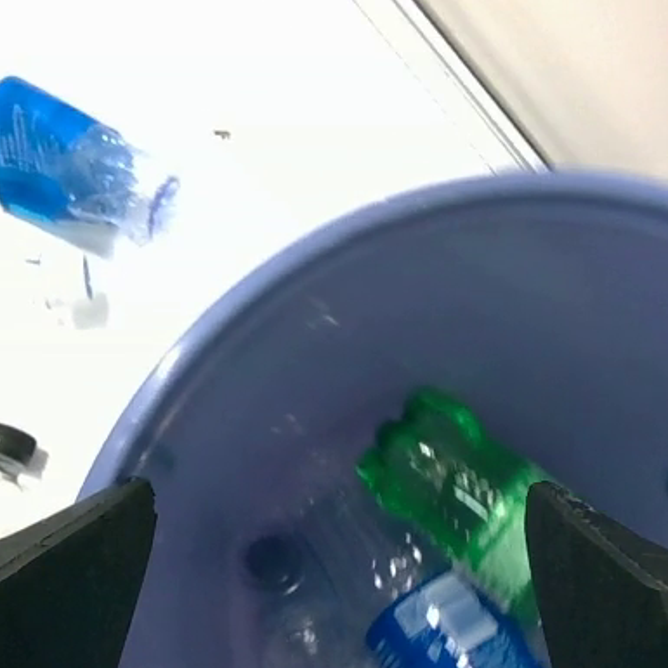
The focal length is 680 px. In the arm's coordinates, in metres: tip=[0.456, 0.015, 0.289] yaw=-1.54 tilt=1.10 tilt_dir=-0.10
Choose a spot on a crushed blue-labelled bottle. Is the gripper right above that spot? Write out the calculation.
Crushed blue-labelled bottle: pixel (72, 177)
Going straight down, the gripper lands at: (242, 532)
Offset right in the picture ≈ -0.104 m
Offset up in the picture ≈ 0.188 m
Picture right, in the arm's axes = (cos(yaw), sin(yaw)) = (cos(-1.54), sin(-1.54)) = (0.031, -1.000)
Picture up, in the arm's axes = (-sin(yaw), cos(yaw)) = (1.000, 0.031)
Move = offset right * picture right + offset up * picture up = -0.104 * (0.031, -1.000) + 0.188 * (1.000, 0.031) = (0.185, 0.110) m
New position = tip + move = (0.456, 0.015) + (0.185, 0.110) = (0.641, 0.125) m
Distance to move = sqrt(0.185^2 + 0.110^2) = 0.215 m
Lined up (within 0.02 m)? 0.215 >= 0.02, so no
